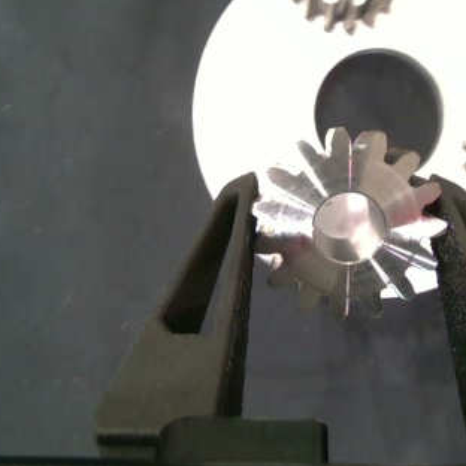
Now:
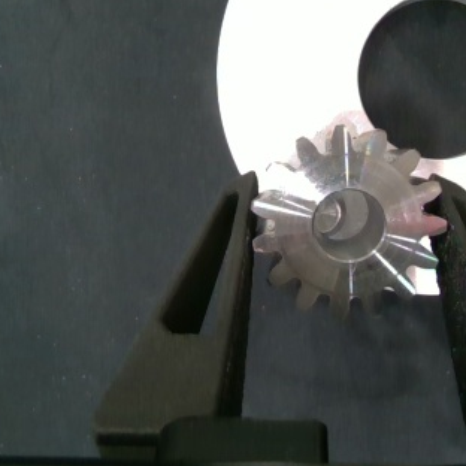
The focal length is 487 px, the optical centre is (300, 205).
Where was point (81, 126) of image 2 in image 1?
[77, 157]
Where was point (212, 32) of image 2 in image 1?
[192, 79]
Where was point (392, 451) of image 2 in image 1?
[350, 439]
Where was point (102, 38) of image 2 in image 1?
[97, 83]
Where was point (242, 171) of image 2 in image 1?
[217, 194]
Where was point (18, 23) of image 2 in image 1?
[24, 70]
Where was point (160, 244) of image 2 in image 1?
[145, 259]
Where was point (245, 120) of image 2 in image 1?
[219, 151]
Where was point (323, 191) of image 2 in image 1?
moved
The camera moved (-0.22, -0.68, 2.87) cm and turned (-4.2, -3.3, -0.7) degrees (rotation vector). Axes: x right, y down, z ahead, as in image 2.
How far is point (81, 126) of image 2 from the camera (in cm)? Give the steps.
Same point in image 1: (77, 157)
Lens distortion: small
Without the rotation = (77, 157) rotated by (4.2, 3.3, 0.7) degrees = (109, 120)
Disparity in x = 109 - 81 = 28 px
Pixels from centre = 109 - 300 = -191 px
Depth = (focal length × move right - pixels from centre × move ahead) / disparity = (487 × (-0.22) - (-191) × 2.87) / 28 = (-107.14 - (-548.17)) / 28 = 441.03 / 28 = 15.8 cm
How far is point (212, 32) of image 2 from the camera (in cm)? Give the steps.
Same point in image 1: (192, 79)
Lens distortion: small
Without the rotation = (192, 79) rotated by (4.2, 3.3, 0.7) degrees = (221, 41)
Disparity in x = 221 - 212 = 9 px, too small to triangulate
Estimated depth ≈ 15.5 cm
